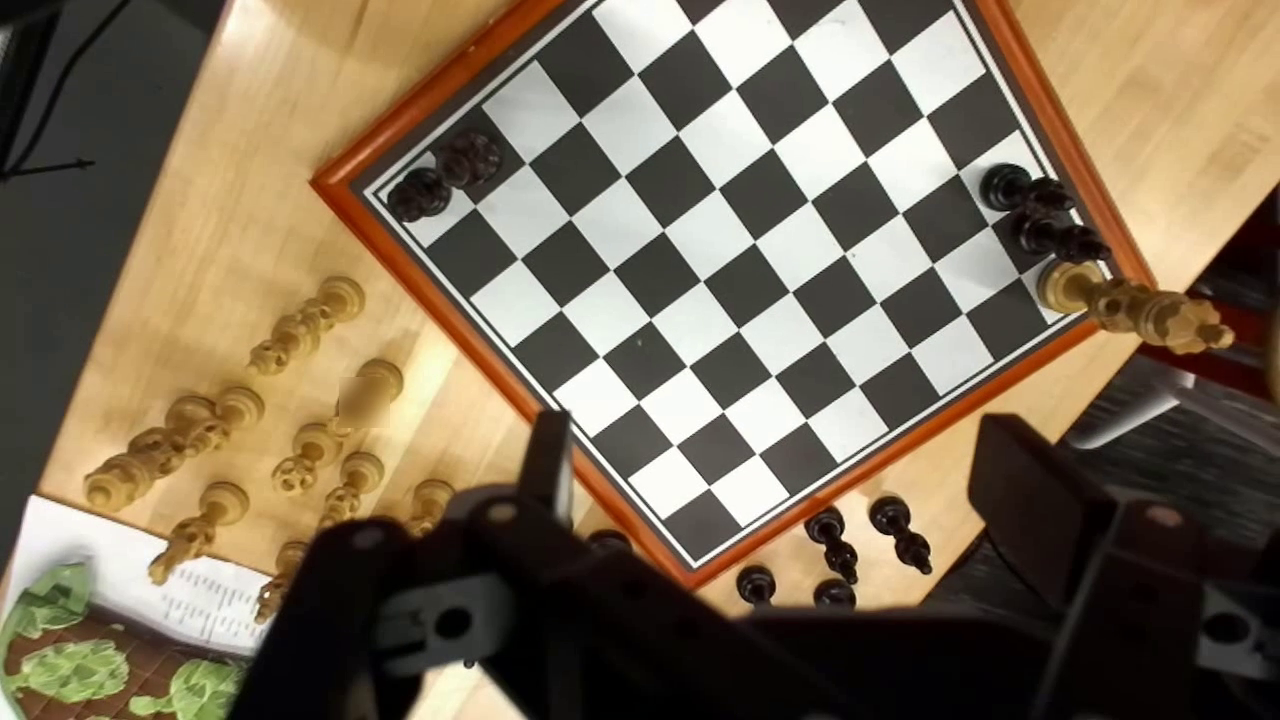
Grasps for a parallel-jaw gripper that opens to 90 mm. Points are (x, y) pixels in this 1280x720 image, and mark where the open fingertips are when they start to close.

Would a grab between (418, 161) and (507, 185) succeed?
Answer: Yes

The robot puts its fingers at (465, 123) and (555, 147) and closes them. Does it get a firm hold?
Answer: No

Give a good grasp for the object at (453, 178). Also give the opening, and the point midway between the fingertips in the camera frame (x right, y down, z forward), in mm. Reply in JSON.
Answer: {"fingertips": [[448, 116], [482, 203]], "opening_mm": 45, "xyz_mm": [-89, -101, 372]}

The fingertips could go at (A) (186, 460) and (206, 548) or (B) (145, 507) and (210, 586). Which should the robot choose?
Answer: B

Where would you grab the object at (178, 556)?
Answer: [[174, 503], [198, 587]]

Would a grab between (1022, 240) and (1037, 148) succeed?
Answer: Yes

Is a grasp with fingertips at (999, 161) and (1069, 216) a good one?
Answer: Yes

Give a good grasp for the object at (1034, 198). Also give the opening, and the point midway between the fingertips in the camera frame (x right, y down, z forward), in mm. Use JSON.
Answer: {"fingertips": [[1015, 227], [1048, 164]], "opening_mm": 36, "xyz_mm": [217, -91, 406]}

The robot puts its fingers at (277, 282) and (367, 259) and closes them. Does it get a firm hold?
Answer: No

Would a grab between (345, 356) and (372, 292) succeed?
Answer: No

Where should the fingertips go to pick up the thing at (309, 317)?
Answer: [[281, 272], [365, 348]]

